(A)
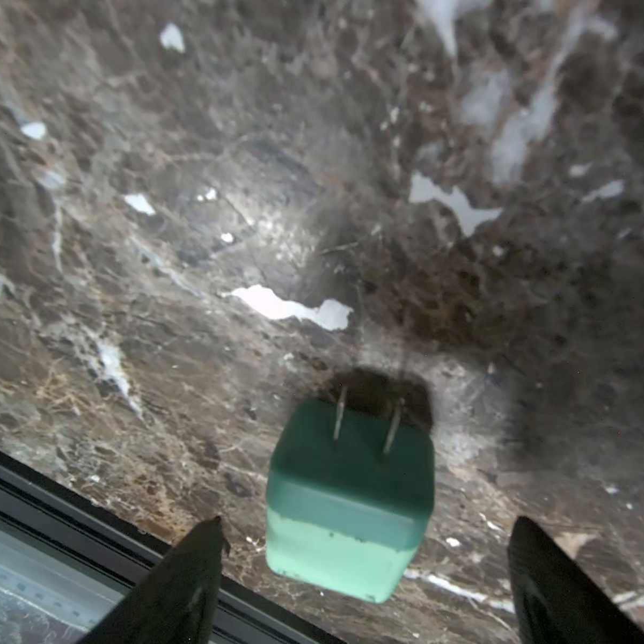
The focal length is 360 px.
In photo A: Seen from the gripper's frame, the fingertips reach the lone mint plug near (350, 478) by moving 0.1 inches left, 0.7 inches up and 0.0 inches back.
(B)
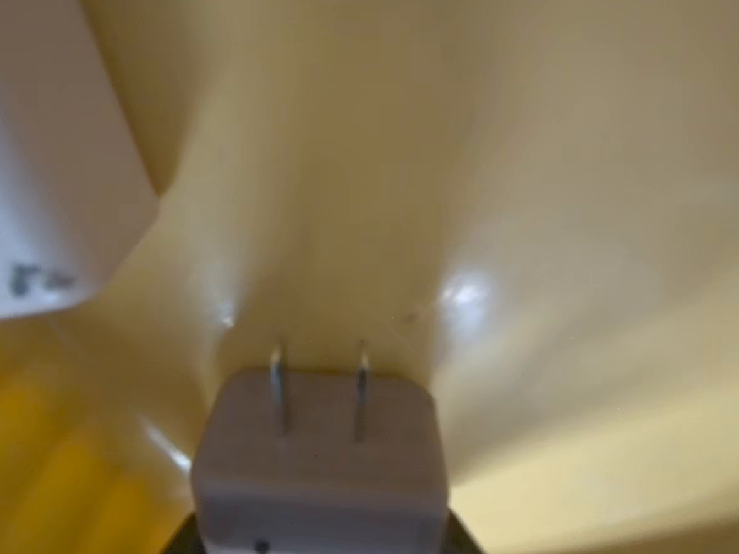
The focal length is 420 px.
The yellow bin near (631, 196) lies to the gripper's right.
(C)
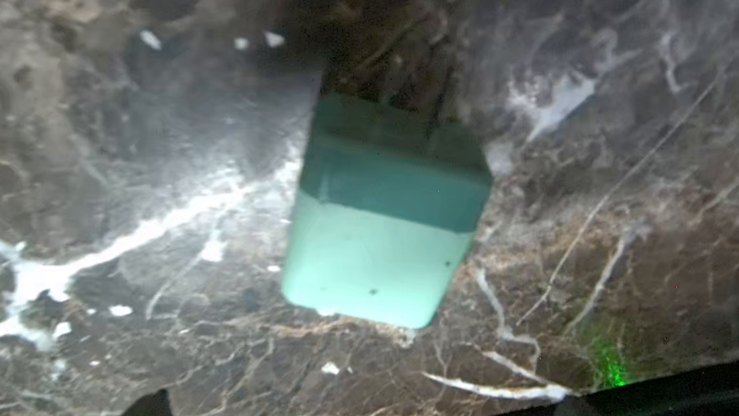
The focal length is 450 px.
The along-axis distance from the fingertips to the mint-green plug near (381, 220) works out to 0.7 inches.
